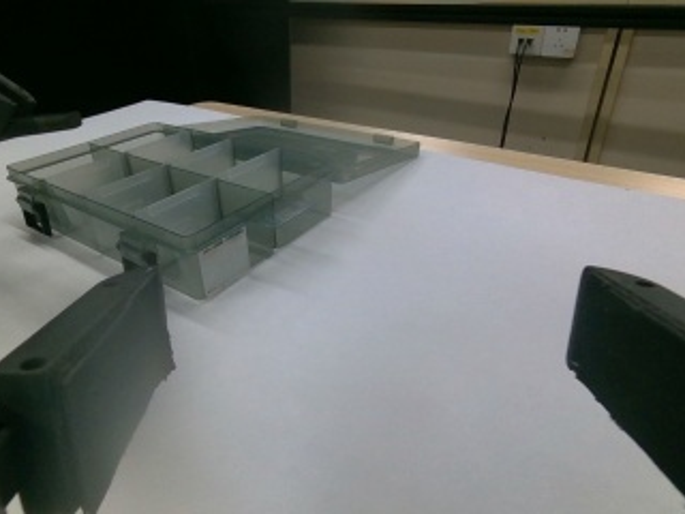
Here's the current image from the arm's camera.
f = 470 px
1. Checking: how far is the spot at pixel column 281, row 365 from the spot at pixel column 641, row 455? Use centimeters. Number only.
14.2
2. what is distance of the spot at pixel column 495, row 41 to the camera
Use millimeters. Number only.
1346
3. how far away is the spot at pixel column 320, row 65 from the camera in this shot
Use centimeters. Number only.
165.2
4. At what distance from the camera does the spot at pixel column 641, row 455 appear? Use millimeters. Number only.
169
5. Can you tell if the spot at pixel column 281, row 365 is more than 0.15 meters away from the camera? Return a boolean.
true
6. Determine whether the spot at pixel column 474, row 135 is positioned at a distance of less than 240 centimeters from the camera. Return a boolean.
true
